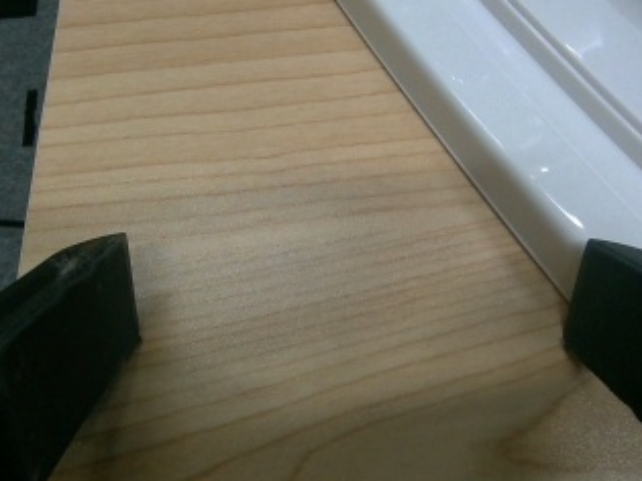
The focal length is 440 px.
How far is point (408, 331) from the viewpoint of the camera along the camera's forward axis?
9.7cm

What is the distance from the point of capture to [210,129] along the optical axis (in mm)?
118

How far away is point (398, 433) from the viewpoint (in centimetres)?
8.9

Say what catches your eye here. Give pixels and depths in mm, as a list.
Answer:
- white lid (594, 127): 116 mm

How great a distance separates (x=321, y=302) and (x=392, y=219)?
0.027 m

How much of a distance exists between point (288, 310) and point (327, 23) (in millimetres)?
92

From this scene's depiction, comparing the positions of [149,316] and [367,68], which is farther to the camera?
[367,68]

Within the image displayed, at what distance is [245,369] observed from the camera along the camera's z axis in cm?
9.3

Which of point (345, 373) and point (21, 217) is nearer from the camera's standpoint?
point (345, 373)

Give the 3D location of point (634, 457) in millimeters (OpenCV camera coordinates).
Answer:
(62, 43, 88)

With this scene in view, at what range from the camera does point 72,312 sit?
0.209 ft

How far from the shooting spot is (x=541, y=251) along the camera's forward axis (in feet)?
0.341

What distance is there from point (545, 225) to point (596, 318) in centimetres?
2.9

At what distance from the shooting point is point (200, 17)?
135 millimetres

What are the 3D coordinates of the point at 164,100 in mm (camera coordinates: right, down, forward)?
(-44, -39, 121)

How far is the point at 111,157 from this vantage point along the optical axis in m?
0.113

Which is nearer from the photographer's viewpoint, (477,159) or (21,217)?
(477,159)

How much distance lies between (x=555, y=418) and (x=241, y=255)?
0.075 metres
